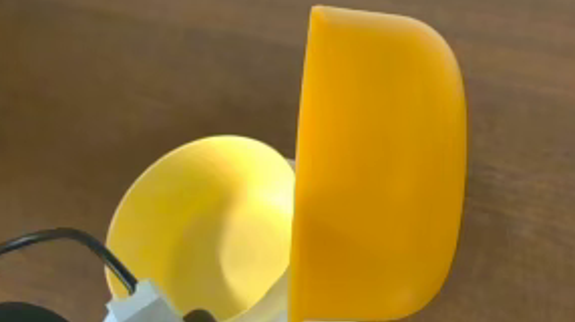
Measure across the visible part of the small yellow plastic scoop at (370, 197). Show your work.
Actual size ≈ 2.7 cm
Edges: (296, 194), (460, 202)
Size in pixels = sqrt((460 - 296)^2 + (202 - 194)^2) = 164 px
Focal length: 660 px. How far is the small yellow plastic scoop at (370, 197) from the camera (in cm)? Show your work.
Depth = focal length * actual size / size in pixels = 660 * 2.7 / 164 = 10.9 cm
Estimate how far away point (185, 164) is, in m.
0.40
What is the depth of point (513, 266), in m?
0.39
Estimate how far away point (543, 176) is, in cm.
41.1
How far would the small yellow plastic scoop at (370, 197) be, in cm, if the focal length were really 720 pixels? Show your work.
Depth = focal length * actual size / size in pixels = 720 * 2.7 / 164 = 11.9 cm
